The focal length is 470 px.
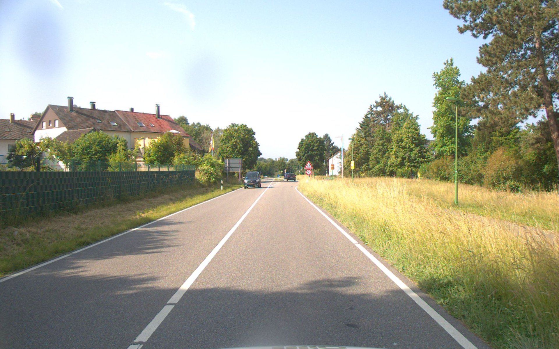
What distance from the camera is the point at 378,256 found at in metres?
8.98

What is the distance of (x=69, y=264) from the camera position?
28.4 ft

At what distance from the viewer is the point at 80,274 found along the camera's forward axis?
7.69 metres

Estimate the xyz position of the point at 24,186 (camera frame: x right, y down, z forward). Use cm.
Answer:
(-751, 42, 1363)

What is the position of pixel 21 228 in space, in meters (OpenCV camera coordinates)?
(-7.08, 1.45, 12.64)

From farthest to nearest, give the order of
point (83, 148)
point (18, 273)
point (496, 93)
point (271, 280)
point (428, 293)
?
point (83, 148)
point (496, 93)
point (18, 273)
point (271, 280)
point (428, 293)

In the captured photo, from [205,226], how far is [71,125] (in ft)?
202

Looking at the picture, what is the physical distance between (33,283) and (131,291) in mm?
1741

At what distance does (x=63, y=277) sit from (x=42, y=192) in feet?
26.9

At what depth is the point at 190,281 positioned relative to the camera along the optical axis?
674cm

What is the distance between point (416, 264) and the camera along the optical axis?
768cm

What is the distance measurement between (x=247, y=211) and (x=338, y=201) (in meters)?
3.72

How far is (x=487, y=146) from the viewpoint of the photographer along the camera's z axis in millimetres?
58909

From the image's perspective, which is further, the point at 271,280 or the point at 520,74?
the point at 520,74

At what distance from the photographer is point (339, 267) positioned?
7880mm

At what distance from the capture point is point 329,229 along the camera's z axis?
43.7 ft

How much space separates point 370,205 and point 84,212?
10172mm

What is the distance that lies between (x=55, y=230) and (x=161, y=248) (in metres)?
4.31

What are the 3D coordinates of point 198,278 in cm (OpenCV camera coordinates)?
(-127, 152, 700)

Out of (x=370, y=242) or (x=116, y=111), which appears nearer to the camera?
(x=370, y=242)

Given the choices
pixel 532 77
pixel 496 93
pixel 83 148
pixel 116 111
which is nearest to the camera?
pixel 532 77

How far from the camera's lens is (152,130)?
78278mm

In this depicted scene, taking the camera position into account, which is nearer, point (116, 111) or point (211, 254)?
point (211, 254)
